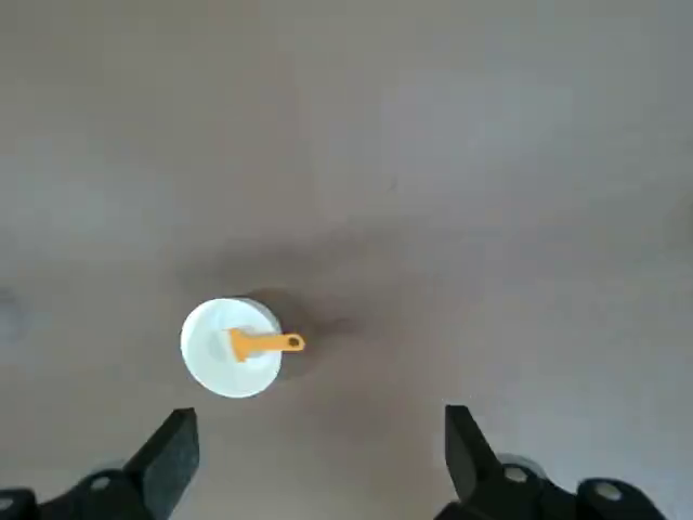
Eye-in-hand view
**Distance of the surface at x=65, y=486 from the lens?
a: 31 cm
b: 61 cm**
b: 61 cm

**So how far away from us is the surface at x=43, y=261 in this picture?
a: 55 cm
b: 28 cm
c: 108 cm
d: 214 cm**
a: 55 cm

**Need depth of the surface at x=377, y=25 from the camera.
a: 44 cm
b: 21 cm
c: 30 cm**
a: 44 cm

**How far from the camera would you say the surface at x=653, y=360 is?
a: 46 cm
b: 31 cm**
a: 46 cm

